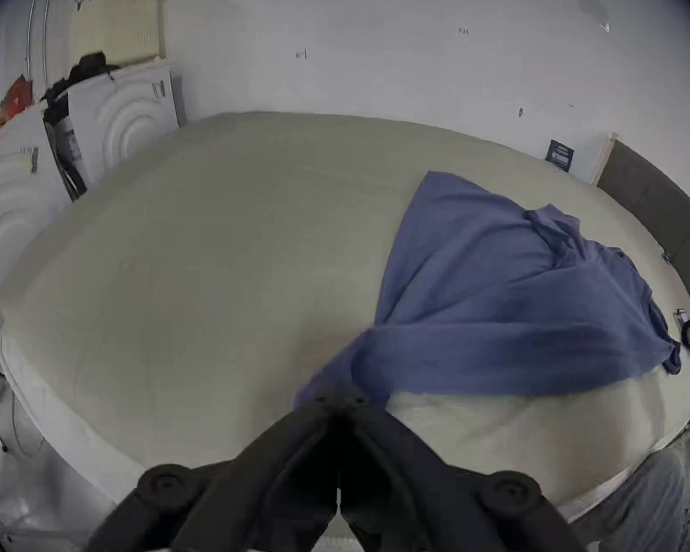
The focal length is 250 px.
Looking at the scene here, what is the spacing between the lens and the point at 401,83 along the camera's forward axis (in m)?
0.82

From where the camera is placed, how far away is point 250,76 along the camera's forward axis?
0.84m

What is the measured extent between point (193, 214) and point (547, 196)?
773 mm

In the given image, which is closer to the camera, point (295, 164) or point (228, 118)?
point (295, 164)

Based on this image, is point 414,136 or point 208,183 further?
point 414,136

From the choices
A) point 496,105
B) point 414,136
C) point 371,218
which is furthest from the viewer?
point 496,105

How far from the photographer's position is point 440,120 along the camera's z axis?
0.91m

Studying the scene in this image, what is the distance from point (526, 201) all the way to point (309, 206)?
0.46m

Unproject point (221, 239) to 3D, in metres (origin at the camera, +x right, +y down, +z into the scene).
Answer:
(-0.145, -0.043, 0.269)

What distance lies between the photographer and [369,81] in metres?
0.84

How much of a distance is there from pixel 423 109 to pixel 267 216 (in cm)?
97.6

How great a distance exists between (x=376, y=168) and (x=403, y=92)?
74.9cm

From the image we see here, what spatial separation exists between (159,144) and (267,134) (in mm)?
353

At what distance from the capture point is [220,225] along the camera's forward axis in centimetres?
28.6

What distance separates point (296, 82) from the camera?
0.86 m

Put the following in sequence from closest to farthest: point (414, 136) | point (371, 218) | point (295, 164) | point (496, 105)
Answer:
point (371, 218), point (295, 164), point (414, 136), point (496, 105)

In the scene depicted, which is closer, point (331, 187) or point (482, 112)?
point (331, 187)

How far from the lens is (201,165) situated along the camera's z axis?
0.41m

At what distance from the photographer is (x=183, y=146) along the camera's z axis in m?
0.51

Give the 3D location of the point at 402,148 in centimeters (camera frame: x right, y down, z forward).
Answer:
(13.2, -29.5, 52.1)

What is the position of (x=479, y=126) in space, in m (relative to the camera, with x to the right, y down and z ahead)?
(0.605, -0.675, 0.891)

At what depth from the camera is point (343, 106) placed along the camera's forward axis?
931mm

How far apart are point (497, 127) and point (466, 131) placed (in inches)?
6.12
